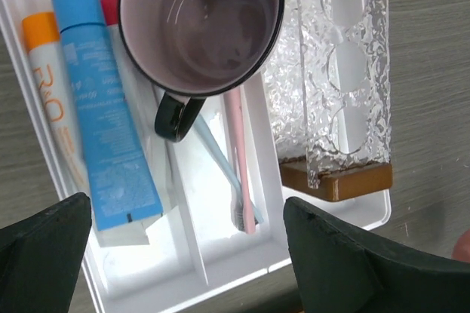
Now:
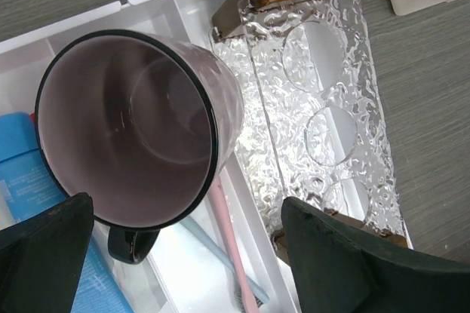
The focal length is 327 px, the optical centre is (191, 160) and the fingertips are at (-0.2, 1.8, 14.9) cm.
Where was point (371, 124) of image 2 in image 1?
[378, 65]
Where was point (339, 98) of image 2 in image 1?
[358, 36]
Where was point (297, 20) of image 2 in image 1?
out of view
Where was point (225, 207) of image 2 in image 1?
[241, 127]
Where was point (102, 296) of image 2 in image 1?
[135, 171]
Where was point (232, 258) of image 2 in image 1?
[240, 178]
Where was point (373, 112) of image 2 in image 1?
[382, 54]
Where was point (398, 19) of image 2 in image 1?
[402, 2]
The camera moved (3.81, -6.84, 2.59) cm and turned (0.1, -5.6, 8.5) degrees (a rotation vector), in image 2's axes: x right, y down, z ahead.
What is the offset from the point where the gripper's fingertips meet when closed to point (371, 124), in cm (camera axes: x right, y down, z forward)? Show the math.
Match in image 1: (378, 65)
Lens distortion: small
Without the rotation = (378, 65) rotated by (-0.1, 5.6, -8.5) degrees = (405, 29)
Parallax in y = 29 − 124 = -95 px
Pixels from centre = 29 − 160 = -131 px
Depth = (focal length × move down − pixels from centre × move ahead) ÷ parallax = (327 × (-6.84) − (-131) × 2.59) ÷ (-95) = (-2236.68 − (-339.29)) ÷ (-95) = -1897.39 ÷ (-95) = 20.0 cm
Right of the camera = (x − centre x) × depth ÷ focal length = (371 − 191) × 20.0 ÷ 327 = 11.0 cm
Down from the camera = (y − centre y) × depth ÷ focal length = (124 − 160) × 20.0 ÷ 327 = -2.2 cm
From the fingertips = (right, down, depth) − fingertips = (11.0, -2.2, 20.0) − (-0.2, 1.8, 14.9) = (11.2, -4.0, 5.1) cm
Would the fingertips close on that exact spot? no
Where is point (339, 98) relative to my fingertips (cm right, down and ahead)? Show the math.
Match in image 1: (358, 36)
Lens distortion: small
Without the rotation = (358, 36) rotated by (-0.1, 5.6, -8.5) degrees = (378, 3)
Parallax in y = 3 − 98 = -95 px
Pixels from centre = 3 − 160 = -157 px
Depth = (focal length × move down − pixels from centre × move ahead) ÷ parallax = (327 × (-6.84) − (-157) × 2.59) ÷ (-95) = (-2236.68 − (-406.63)) ÷ (-95) = -1830.05 ÷ (-95) = 19.3 cm
Right of the camera = (x − centre x) × depth ÷ focal length = (339 − 191) × 19.3 ÷ 327 = 8.7 cm
Down from the camera = (y − centre y) × depth ÷ focal length = (98 − 160) × 19.3 ÷ 327 = -3.7 cm
From the fingertips = (right, down, depth) − fingertips = (8.7, -3.7, 19.3) − (-0.2, 1.8, 14.9) = (8.9, -5.5, 4.4) cm
Would the fingertips close on that exact spot? no
